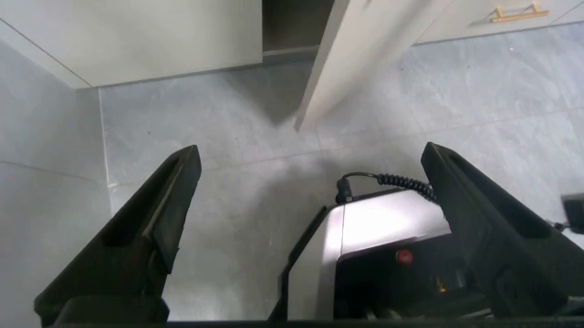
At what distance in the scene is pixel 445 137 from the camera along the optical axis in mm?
859

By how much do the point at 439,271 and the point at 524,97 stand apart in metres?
0.709

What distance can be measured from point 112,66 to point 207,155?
29.5cm

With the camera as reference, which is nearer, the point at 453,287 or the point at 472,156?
the point at 453,287

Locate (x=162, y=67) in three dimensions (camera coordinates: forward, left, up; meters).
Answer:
(0.711, 0.306, 0.239)

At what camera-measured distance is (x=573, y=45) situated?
0.971 metres

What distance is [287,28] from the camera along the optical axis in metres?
0.727

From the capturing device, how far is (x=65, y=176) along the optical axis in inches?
23.92

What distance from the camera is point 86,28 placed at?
1.766 ft

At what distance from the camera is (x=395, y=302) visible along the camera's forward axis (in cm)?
53.2

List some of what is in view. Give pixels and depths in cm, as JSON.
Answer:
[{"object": "floor", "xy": [228, 128], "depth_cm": 81.0}]

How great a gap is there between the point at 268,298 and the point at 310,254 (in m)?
0.286

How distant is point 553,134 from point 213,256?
41.58 inches

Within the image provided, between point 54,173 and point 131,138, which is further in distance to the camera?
point 131,138

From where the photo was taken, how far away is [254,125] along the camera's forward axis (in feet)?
2.681

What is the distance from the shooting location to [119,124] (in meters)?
0.783

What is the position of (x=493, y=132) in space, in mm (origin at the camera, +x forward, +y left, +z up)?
(876, -602, 104)
